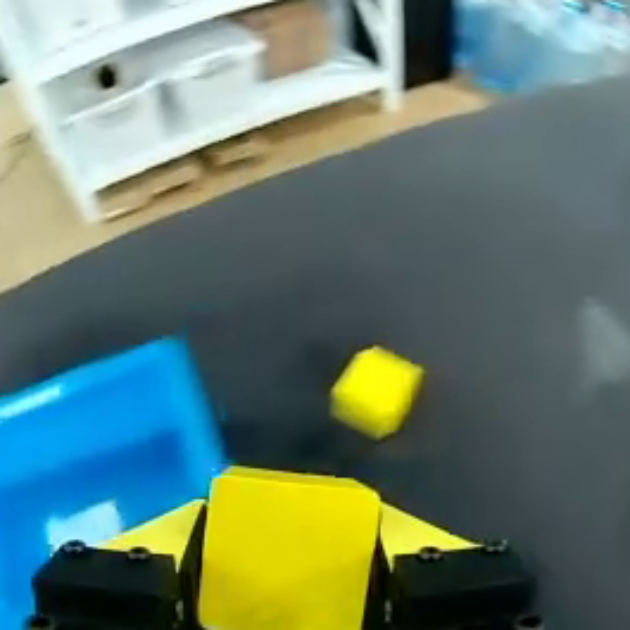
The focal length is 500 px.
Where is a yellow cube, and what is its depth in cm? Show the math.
Pixel: (379, 383)
Edges: (344, 376), (410, 409)
Apparent size = √((410 - 344)² + (409 - 376)²) = 74 px
True size ≈ 3.9 cm
Depth = focal length · true size / apparent size = 500 · 3.9 / 74 = 26.4 cm
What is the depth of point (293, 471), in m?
0.259
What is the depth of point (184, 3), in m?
1.152
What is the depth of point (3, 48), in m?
1.003
